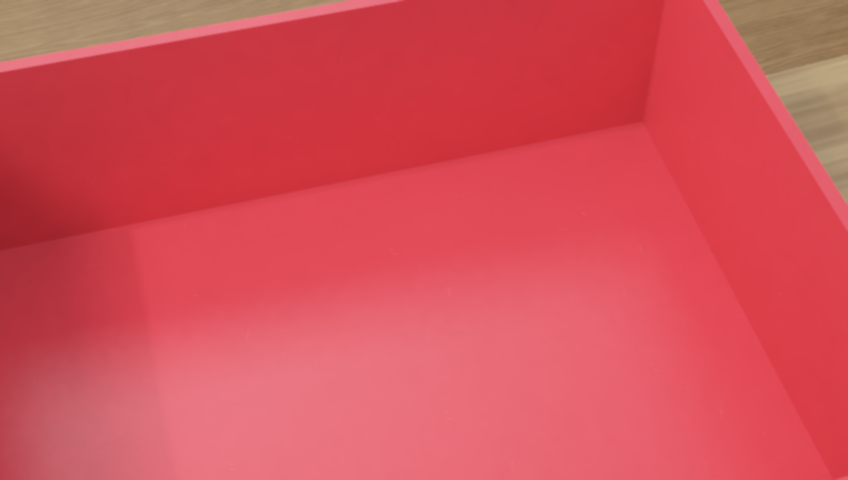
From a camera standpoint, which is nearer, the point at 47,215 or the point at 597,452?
the point at 597,452

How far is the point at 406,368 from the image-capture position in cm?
42.3

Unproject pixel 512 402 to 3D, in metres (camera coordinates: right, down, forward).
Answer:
(0.028, 0.051, 0.415)

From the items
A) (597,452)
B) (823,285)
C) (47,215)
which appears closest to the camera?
(823,285)

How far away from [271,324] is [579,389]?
101mm

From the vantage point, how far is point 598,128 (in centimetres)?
49.0

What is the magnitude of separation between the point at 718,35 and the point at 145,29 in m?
1.434

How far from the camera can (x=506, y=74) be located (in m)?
0.455

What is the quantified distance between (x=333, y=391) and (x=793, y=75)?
0.226 metres

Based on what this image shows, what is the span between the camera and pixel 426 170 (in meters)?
0.478

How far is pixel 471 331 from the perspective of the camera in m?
0.432

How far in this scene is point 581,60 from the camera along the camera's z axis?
1.510ft

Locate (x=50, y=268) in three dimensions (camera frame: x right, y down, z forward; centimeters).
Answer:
(-12.5, 1.0, 44.9)

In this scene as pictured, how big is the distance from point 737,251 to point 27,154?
0.230 metres

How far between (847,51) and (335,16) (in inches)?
56.98

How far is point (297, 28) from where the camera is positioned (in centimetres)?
41.5

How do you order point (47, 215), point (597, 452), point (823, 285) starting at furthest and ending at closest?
point (47, 215) > point (597, 452) > point (823, 285)

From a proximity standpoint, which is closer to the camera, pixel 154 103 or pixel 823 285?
pixel 823 285

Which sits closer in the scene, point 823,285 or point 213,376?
point 823,285

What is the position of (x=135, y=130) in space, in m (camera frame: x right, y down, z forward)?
(-0.093, -0.035, 0.429)

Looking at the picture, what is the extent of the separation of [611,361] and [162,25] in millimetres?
1432

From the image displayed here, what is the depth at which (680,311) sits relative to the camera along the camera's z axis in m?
0.438

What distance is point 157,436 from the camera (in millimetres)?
407
